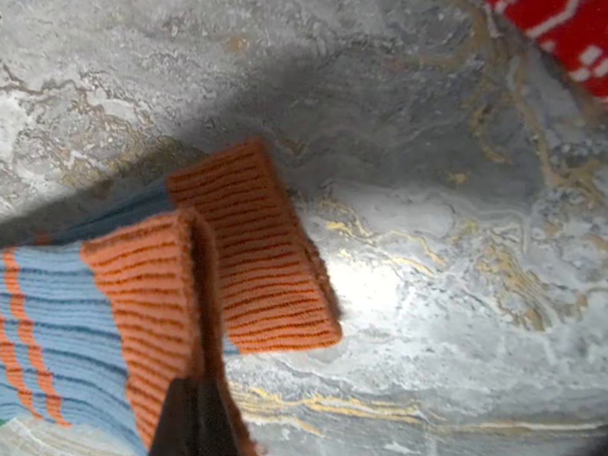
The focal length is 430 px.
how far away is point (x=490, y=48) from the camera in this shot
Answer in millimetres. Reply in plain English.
The range from the camera to point (x=490, y=48) is 139 mm.

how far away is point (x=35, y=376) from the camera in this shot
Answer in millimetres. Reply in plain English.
The range from the camera to point (x=35, y=376) is 189 mm.

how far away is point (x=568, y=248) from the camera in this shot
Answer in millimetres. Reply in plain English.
The range from the camera to point (x=568, y=248) is 157 mm.

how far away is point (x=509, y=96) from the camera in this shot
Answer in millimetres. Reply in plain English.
The range from the camera to point (x=509, y=96) is 143 mm.

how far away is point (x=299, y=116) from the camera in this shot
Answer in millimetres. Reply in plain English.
The range from the camera to point (x=299, y=116) is 149 mm.

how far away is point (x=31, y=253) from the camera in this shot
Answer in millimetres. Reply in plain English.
The range from the camera to point (x=31, y=253) is 161 mm.

